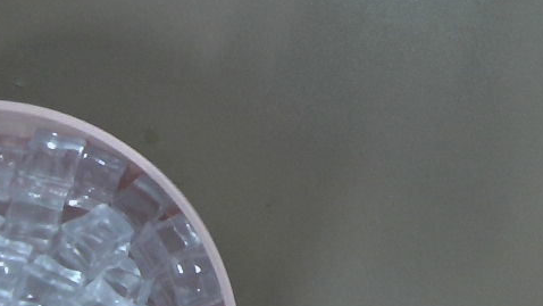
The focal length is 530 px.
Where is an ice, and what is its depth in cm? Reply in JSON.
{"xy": [98, 174], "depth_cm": 24.5}
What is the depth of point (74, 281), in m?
0.234
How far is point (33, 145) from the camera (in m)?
0.237
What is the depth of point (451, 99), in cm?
29.7
